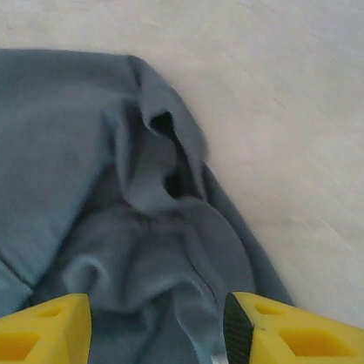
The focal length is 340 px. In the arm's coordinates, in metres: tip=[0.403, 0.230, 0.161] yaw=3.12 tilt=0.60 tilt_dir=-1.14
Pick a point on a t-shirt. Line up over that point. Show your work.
T-shirt: pixel (25, 146)
Going straight down, the gripper lands at: (215, 250)
Offset right in the image ≈ -0.133 m
Offset up in the image ≈ 0.072 m
Image right, in the arm's axes = (cos(yaw), sin(yaw)) = (cos(3.12), sin(3.12)) = (-1.000, 0.022)
Image up, in the arm's axes = (-sin(yaw), cos(yaw)) = (-0.022, -1.000)
Move = offset right × image right + offset up × image up = -0.133 × (-1.000, 0.022) + 0.072 × (-0.022, -1.000) = (0.131, -0.075) m
Goal = tip + move = (0.403, 0.230) + (0.131, -0.075) = (0.534, 0.155) m
Length of the move = √(0.131² + (-0.075)²) = 0.151 m
Lined up to begin with (within 0.02 m)? 0.151 ≥ 0.02, so no
